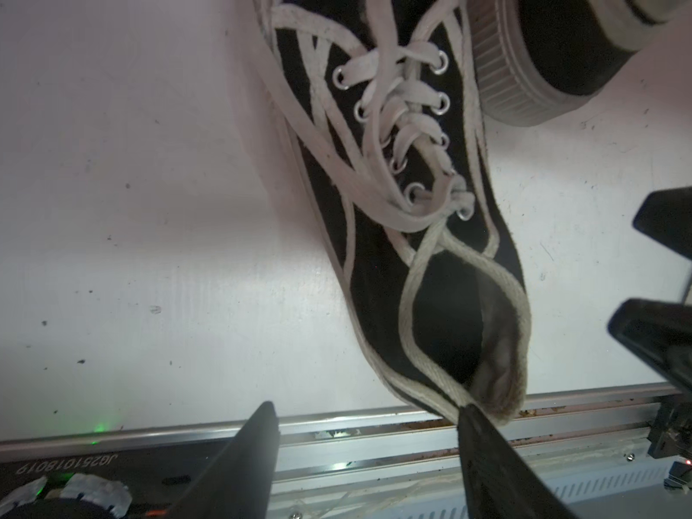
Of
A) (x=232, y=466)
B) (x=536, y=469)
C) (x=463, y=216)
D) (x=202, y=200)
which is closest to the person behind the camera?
(x=232, y=466)

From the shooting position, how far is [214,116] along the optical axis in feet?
0.472

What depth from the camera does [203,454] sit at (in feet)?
0.624

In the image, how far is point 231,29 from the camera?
5.33 inches

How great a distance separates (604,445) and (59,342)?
1.476 feet

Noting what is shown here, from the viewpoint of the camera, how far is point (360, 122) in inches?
4.49

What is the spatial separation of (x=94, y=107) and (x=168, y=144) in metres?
0.030

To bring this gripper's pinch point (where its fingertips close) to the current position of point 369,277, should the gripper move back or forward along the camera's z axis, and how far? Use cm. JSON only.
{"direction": "forward", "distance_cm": 3.0}

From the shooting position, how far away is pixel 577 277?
8.58 inches

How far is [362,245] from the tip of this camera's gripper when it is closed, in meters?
0.062

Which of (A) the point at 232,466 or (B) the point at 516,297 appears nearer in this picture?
(A) the point at 232,466

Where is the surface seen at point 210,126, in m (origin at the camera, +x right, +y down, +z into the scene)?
(-0.066, -0.061, 0.145)

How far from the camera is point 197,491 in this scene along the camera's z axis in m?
0.064

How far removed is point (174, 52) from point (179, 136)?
33mm

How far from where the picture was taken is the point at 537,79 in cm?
12.5

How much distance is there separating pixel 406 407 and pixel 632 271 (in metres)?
0.217

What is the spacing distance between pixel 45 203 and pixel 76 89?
0.165ft

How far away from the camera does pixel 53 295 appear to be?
0.500ft

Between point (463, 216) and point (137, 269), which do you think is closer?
point (463, 216)

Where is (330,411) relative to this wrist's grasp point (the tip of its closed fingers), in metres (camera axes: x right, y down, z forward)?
(-0.016, 0.050, 0.110)

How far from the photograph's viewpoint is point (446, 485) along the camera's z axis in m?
0.248

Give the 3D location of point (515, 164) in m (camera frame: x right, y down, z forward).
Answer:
(0.110, -0.058, 0.181)

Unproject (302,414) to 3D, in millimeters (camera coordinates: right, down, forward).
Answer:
(-29, 99, 201)

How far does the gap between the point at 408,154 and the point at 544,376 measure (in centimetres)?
23.7

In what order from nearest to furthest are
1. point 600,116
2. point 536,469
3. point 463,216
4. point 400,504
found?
point 463,216 < point 600,116 < point 400,504 < point 536,469

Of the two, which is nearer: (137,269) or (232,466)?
(232,466)

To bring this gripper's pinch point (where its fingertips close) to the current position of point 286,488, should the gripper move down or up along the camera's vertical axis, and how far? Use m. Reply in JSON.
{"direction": "down", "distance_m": 0.104}
